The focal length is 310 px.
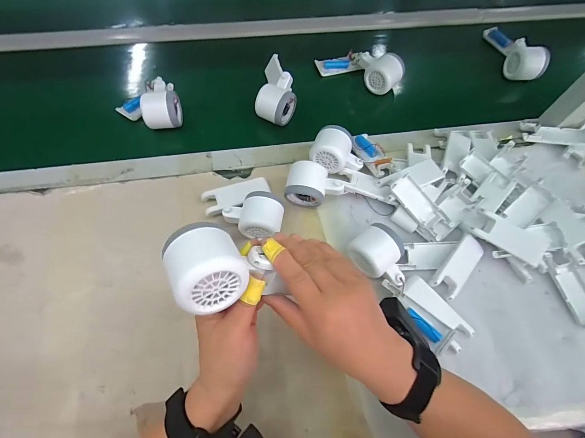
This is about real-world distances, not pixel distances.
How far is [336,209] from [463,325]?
9.05 inches

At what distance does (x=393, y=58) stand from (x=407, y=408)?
0.534 metres

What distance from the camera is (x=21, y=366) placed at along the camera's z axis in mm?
366

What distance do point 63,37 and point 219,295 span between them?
70.3cm

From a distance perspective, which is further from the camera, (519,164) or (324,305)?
(519,164)

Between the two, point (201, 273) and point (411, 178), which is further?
point (411, 178)

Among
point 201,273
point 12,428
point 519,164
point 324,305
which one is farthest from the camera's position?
point 519,164

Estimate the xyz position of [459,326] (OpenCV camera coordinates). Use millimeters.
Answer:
(219, 140, 403)

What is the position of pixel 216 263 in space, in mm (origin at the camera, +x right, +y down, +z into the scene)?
(-57, 33, 230)

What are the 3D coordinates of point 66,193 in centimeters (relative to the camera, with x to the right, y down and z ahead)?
(-34.3, -3.8, 46.8)

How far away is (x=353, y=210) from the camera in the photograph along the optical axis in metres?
0.477

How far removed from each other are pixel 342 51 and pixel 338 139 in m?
0.289

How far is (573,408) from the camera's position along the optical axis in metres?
0.373

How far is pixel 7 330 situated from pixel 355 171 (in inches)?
20.05

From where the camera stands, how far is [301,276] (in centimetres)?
26.2

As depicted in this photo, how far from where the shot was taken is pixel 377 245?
1.311ft

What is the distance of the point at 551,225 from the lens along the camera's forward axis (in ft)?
1.424

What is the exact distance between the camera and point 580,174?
19.44 inches

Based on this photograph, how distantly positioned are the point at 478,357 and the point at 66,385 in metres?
0.502

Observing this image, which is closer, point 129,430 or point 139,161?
point 129,430

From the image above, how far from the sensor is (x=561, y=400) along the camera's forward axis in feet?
1.226

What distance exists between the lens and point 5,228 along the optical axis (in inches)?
17.05

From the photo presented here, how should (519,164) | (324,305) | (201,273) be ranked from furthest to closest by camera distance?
1. (519,164)
2. (324,305)
3. (201,273)
